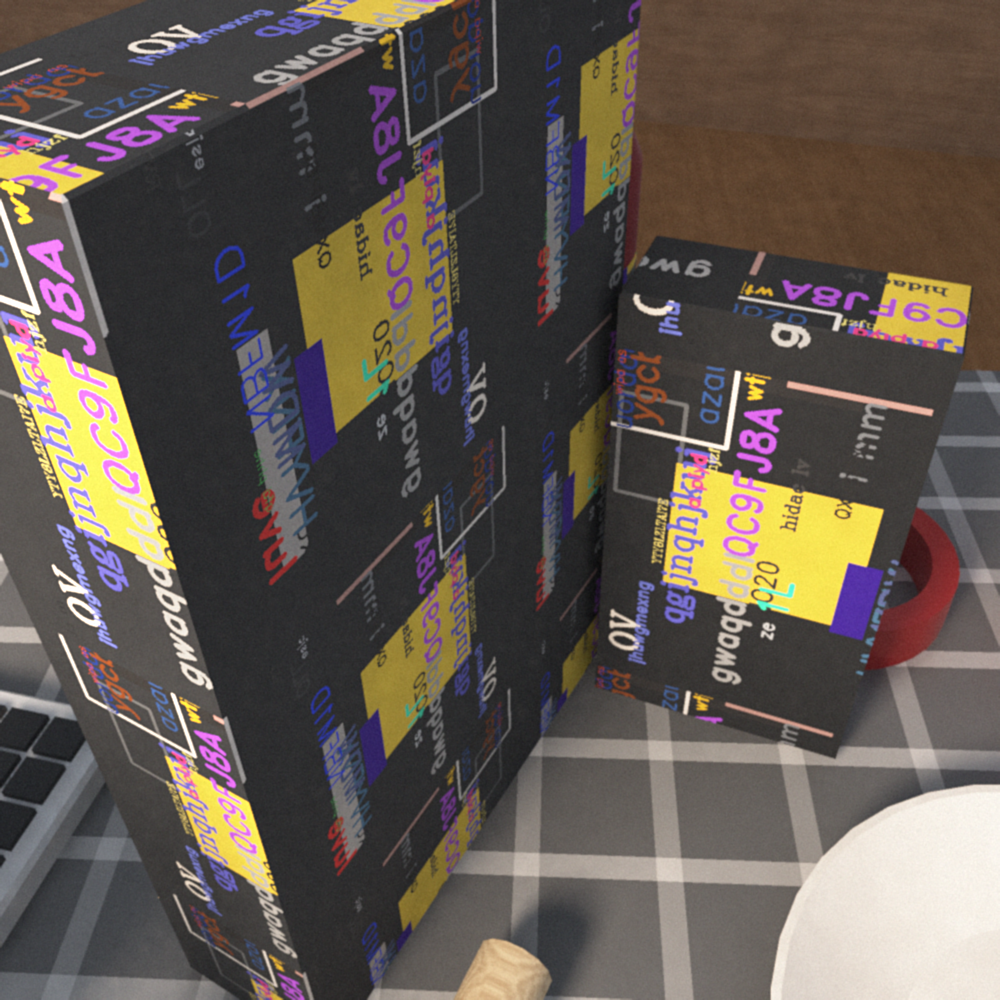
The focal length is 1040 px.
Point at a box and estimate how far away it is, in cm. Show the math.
Location: (765, 479)
Edges: (608, 474), (910, 523)
Size in the image = sqrt((910 - 608)^2 + (523 - 474)^2) = 306 px
Physical size: about 9.7 cm
Depth = focal length * physical size / size in the image = 1040 * 9.7 / 306 = 33.0 cm
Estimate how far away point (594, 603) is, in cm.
41.8
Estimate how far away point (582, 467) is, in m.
0.354
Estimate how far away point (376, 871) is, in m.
0.309
